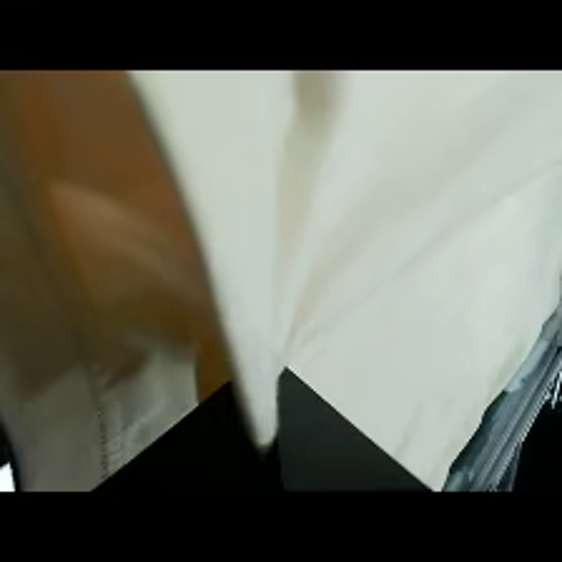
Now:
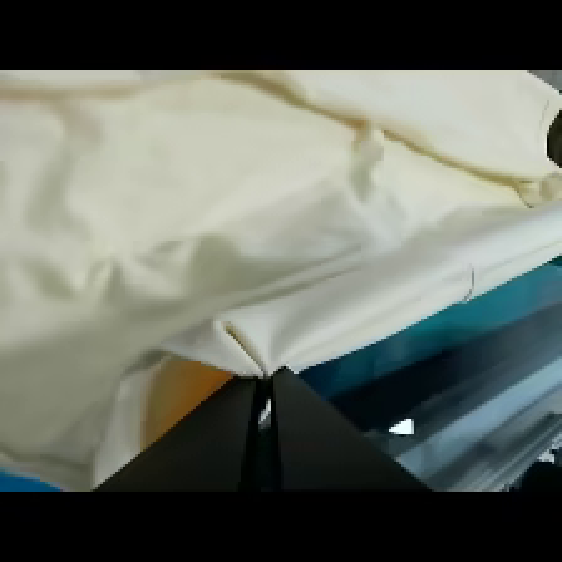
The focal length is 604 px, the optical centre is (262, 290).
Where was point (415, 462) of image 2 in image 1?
[459, 479]
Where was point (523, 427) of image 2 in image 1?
[529, 377]
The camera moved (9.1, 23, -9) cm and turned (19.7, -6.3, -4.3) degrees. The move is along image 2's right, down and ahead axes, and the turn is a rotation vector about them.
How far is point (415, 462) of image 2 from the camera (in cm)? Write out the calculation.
Match in image 1: (459, 479)
Lens distortion: small
Without the rotation = (459, 479) rotated by (-19.7, 6.3, 4.3) degrees = (559, 787)
Disparity in y = 787 - 462 = 325 px
Pixels from centre = 787 - 290 = 497 px
Depth = (focal length × move down - pixels from centre × move ahead) / disparity = (604 × 23 - 497 × (-9)) / 325 = (13892 - (-4473)) / 325 = 18365 / 325 = 56.5 cm
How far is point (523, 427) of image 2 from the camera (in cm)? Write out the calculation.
Match in image 1: (529, 377)
Lens distortion: small
Without the rotation = (529, 377) rotated by (-19.7, 6.3, 4.3) degrees = (638, 652)
Disparity in y = 652 - 427 = 225 px
Pixels from centre = 652 - 290 = 362 px
Depth = (focal length × move down - pixels from centre × move ahead) / disparity = (604 × 23 - 362 × (-9)) / 225 = (13892 - (-3258)) / 225 = 17150 / 225 = 76.2 cm
